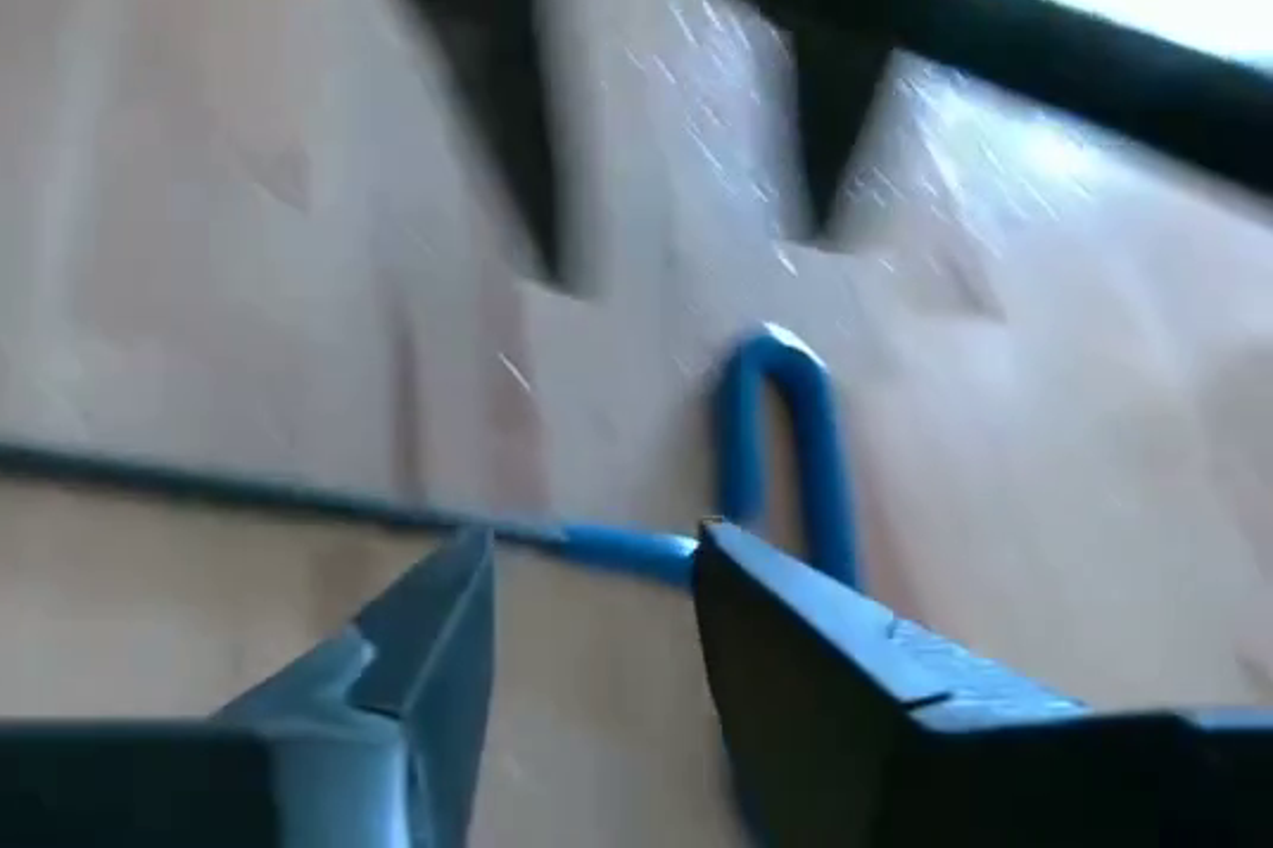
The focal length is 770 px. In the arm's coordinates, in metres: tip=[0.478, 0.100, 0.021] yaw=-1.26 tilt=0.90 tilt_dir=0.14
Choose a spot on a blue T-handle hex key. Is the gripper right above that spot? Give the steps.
Blue T-handle hex key: at (775, 359)
Where the gripper would land: (553, 612)
Offset right in the image ≈ 0.052 m
Offset up in the image ≈ 0.061 m
Image right, in the arm's axes = (cos(yaw), sin(yaw)) = (cos(-1.26), sin(-1.26)) = (0.306, -0.952)
Image up, in the arm's axes = (-sin(yaw), cos(yaw)) = (0.952, 0.306)
Move = offset right × image right + offset up × image up = 0.052 × (0.306, -0.952) + 0.061 × (0.952, 0.306) = (0.074, -0.031) m
Goal = tip + move = (0.478, 0.100) + (0.074, -0.031) = (0.552, 0.069) m
Distance to move = √(0.074² + (-0.031)²) = 0.080 m
Lined up (within 0.02 m)? 0.080 ≥ 0.02, so no
